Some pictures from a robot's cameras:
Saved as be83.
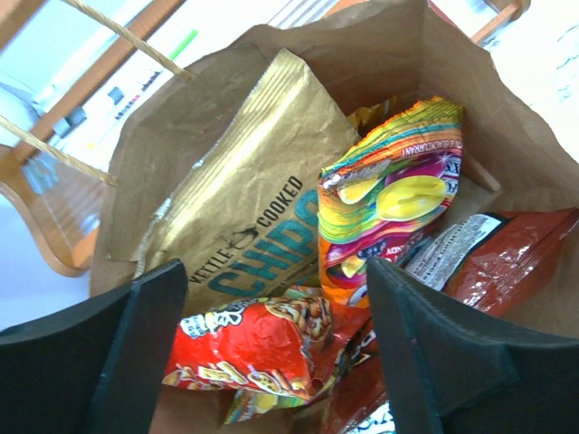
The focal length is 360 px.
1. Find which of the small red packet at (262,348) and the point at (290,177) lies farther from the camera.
The point at (290,177).
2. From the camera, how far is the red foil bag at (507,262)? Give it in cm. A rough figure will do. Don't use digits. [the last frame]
Seventeen centimetres.
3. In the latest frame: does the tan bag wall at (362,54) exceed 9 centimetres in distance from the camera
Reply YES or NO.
YES.
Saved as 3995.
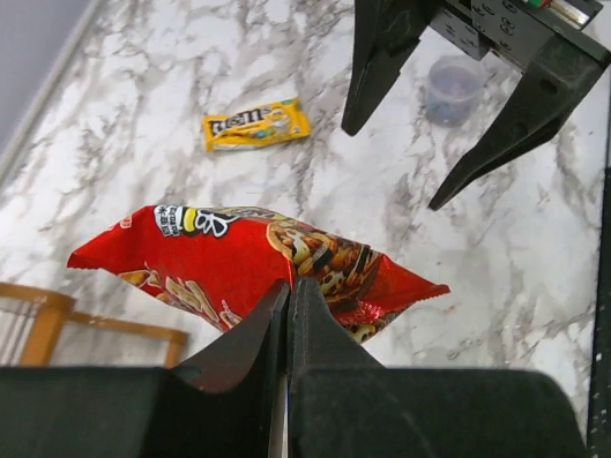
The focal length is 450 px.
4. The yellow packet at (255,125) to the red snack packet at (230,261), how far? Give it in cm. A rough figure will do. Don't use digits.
Forty-one centimetres.
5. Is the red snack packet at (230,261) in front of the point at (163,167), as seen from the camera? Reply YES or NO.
YES.
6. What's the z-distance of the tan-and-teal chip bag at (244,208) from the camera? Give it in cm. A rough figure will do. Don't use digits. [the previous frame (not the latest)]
Twenty-two centimetres.
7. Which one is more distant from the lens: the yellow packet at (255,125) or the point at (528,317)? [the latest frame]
The yellow packet at (255,125).
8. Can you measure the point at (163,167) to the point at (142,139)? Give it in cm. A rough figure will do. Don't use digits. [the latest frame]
Six centimetres.
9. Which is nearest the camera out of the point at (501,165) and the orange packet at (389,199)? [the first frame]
The orange packet at (389,199).
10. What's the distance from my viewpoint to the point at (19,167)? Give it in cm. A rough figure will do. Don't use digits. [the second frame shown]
Sixty centimetres.
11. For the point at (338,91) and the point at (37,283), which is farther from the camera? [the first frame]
The point at (37,283).
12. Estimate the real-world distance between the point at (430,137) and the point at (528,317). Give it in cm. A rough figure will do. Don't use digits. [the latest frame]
Twenty-three centimetres.
